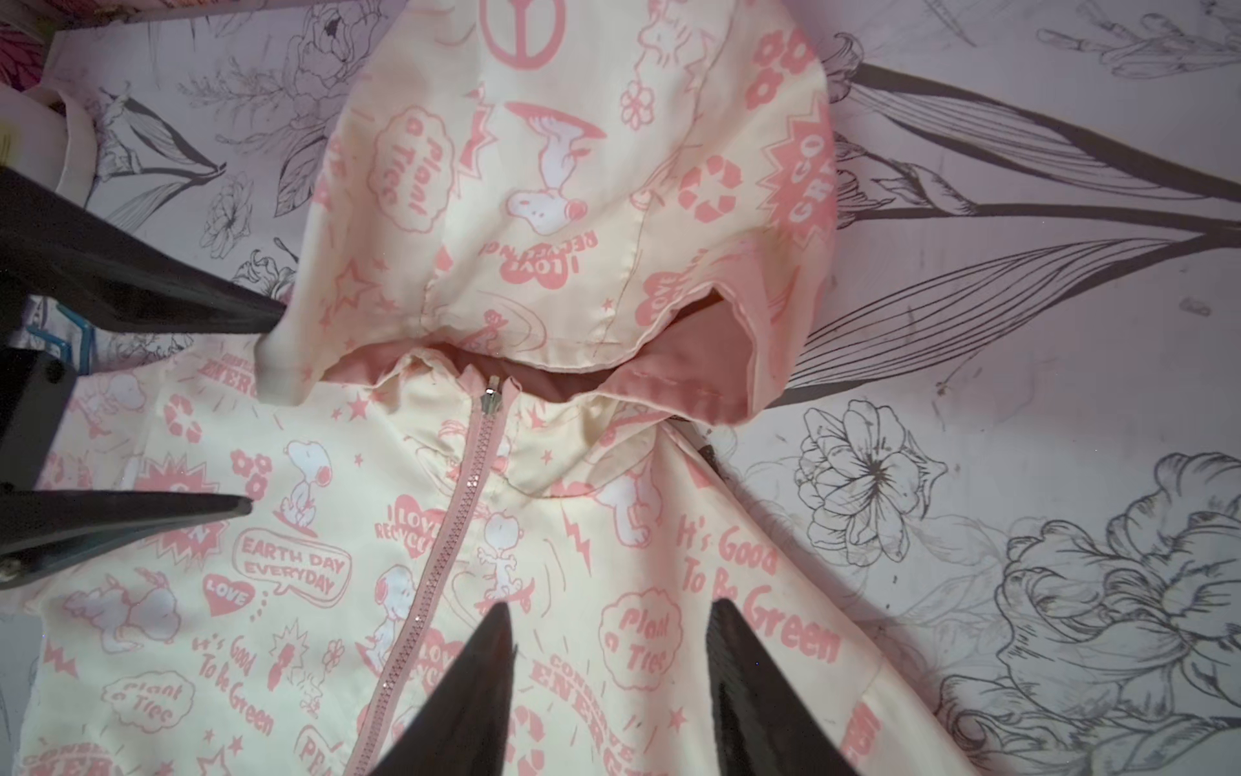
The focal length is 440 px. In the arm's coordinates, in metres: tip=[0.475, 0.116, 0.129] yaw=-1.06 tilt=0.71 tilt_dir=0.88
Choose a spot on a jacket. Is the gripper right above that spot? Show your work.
Jacket: at (566, 249)
Spot straight below the gripper: (683, 548)
Error right in the picture: about -0.048 m
Error up in the picture: about 0.128 m
Picture right, in the arm's axes = (cos(yaw), sin(yaw)) = (cos(-1.06), sin(-1.06)) = (0.489, -0.872)
Picture up, in the arm's axes = (-sin(yaw), cos(yaw)) = (0.872, 0.489)
Move = error right * picture right + error up * picture up = -0.048 * (0.489, -0.872) + 0.128 * (0.872, 0.489) = (0.088, 0.104) m
Target = tip + move = (0.475, 0.116) + (0.088, 0.104) = (0.563, 0.220) m
Length of the move = sqrt(0.088^2 + 0.104^2) = 0.136 m
Lined up (within 0.02 m)? 0.136 >= 0.02, so no
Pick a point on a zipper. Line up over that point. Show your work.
Zipper: at (485, 416)
Spot straight below the gripper: (683, 548)
Error right in the picture: about -0.100 m
Error up in the picture: about 0.057 m
Picture right, in the arm's axes = (cos(yaw), sin(yaw)) = (cos(-1.06), sin(-1.06)) = (0.489, -0.872)
Picture up, in the arm's axes = (-sin(yaw), cos(yaw)) = (0.872, 0.489)
Move = error right * picture right + error up * picture up = -0.100 * (0.489, -0.872) + 0.057 * (0.872, 0.489) = (0.001, 0.115) m
Target = tip + move = (0.475, 0.116) + (0.001, 0.115) = (0.476, 0.231) m
Length of the move = sqrt(0.001^2 + 0.115^2) = 0.115 m
Lined up to begin with (within 0.02 m)? 0.115 >= 0.02, so no
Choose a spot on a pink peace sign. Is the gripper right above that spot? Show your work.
Pink peace sign: at (523, 60)
Spot straight below the gripper: (683, 548)
Error right in the picture: about -0.044 m
Error up in the picture: about 0.174 m
Picture right, in the arm's axes = (cos(yaw), sin(yaw)) = (cos(-1.06), sin(-1.06)) = (0.489, -0.872)
Picture up, in the arm's axes = (-sin(yaw), cos(yaw)) = (0.872, 0.489)
Move = error right * picture right + error up * picture up = -0.044 * (0.489, -0.872) + 0.174 * (0.872, 0.489) = (0.130, 0.123) m
Target = tip + move = (0.475, 0.116) + (0.130, 0.123) = (0.605, 0.239) m
Length of the move = sqrt(0.130^2 + 0.123^2) = 0.179 m
Lined up (within 0.02 m)? 0.179 >= 0.02, so no
